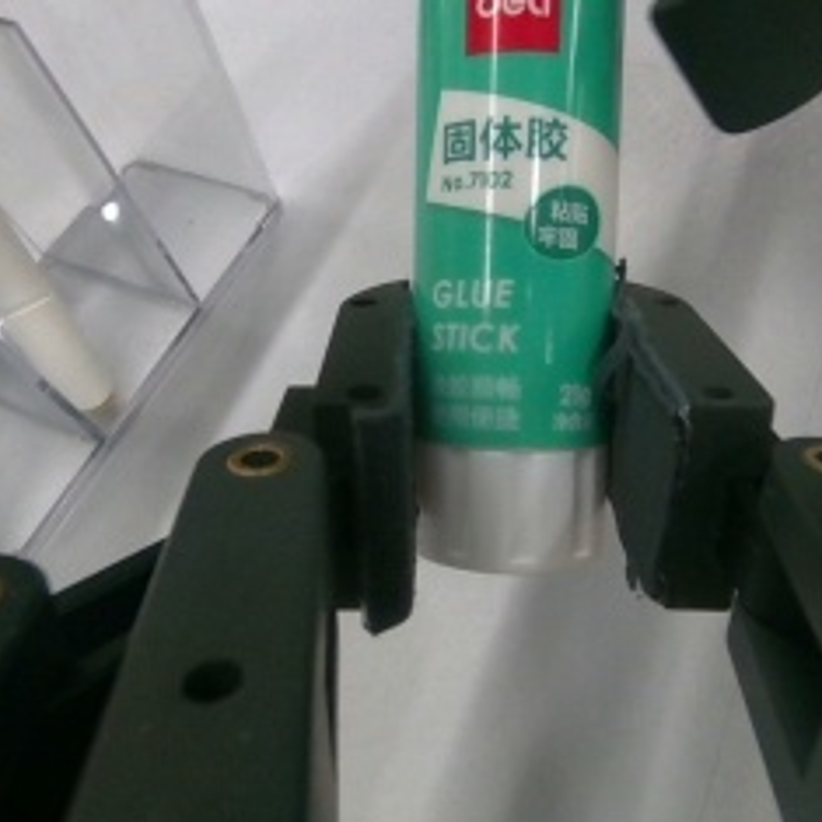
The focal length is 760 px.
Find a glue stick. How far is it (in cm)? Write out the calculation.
Pixel: (519, 57)
Edges: (413, 282), (609, 288)
Size in pixels = sqrt((609 - 413)^2 + (288 - 282)^2) = 196 px
Physical size: about 2.1 cm
Distance from the camera = focal length * physical size / size in pixels = 760 * 2.1 / 196 = 8.1 cm
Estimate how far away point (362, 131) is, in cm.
22.3
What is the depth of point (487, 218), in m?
0.077
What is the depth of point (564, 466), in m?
0.080
